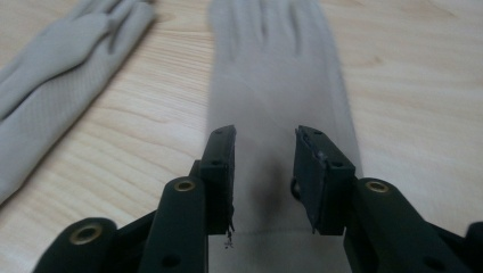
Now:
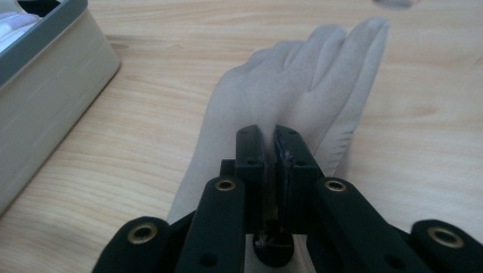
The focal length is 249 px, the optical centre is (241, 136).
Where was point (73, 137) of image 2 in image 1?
out of view
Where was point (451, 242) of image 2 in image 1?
on the gripper
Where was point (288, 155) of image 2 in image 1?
on the gripper
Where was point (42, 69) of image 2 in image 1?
out of view
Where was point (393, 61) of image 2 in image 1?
out of view
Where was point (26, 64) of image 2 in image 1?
out of view
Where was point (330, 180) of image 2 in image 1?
on the gripper
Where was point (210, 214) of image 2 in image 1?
on the gripper
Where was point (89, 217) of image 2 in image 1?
out of view
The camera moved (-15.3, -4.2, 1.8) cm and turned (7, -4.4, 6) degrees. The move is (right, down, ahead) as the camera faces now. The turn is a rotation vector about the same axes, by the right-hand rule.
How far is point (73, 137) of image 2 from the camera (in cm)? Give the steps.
Same point in image 1: out of view, so can't triangulate
Estimated depth ≈ 25.0 cm
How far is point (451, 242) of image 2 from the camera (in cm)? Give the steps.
Same point in image 1: it moves with the camera, so can't triangulate
Estimated depth ≈ 5.3 cm
